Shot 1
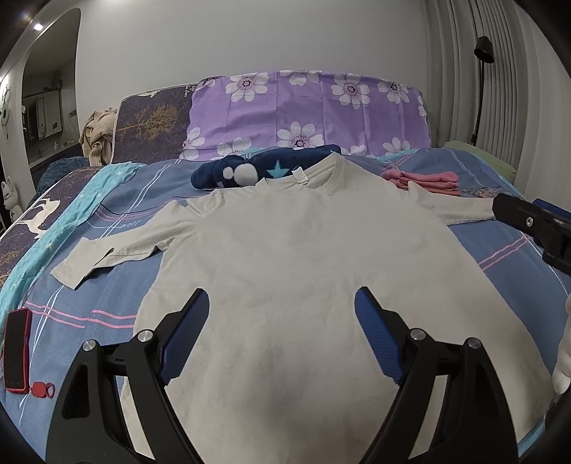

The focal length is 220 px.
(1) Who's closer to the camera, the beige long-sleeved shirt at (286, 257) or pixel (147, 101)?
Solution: beige long-sleeved shirt at (286, 257)
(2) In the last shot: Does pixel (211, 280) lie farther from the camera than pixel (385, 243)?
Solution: no
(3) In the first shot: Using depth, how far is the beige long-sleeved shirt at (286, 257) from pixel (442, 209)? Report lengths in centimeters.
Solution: 33.0
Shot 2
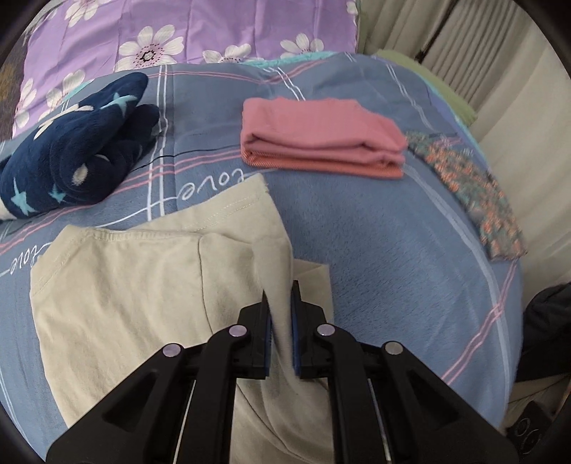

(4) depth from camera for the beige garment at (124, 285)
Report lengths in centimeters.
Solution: 12.4
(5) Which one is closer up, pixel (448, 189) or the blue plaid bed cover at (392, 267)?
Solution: blue plaid bed cover at (392, 267)
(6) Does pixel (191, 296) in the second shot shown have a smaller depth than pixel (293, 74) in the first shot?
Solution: yes
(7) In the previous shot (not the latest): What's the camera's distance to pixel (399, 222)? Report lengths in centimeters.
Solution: 32.1
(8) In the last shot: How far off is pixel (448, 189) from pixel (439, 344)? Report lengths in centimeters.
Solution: 23.0
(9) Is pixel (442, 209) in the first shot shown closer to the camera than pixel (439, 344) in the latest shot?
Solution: no
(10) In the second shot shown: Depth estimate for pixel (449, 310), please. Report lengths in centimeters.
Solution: 16.0
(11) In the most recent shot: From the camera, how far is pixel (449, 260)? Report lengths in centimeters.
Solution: 18.8
